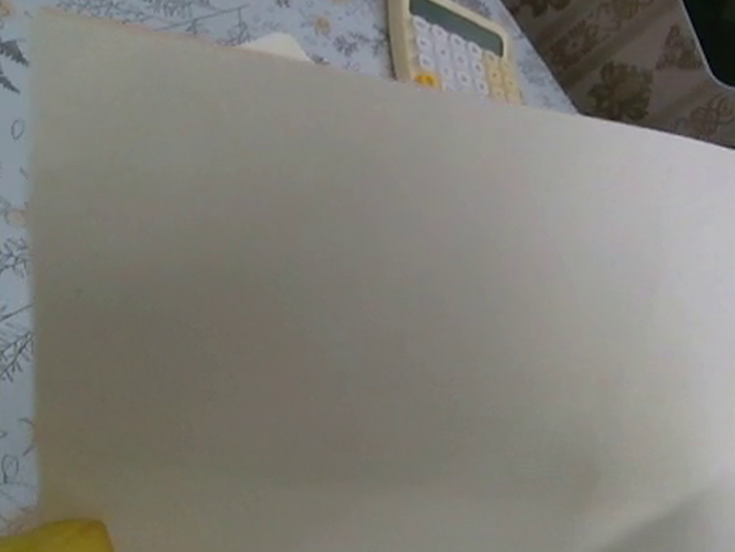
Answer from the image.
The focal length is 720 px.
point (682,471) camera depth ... 96 mm
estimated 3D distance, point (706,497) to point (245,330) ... 68 mm
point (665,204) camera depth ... 86 mm
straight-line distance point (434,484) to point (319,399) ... 19 mm
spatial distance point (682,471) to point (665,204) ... 38 mm
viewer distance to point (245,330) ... 89 mm
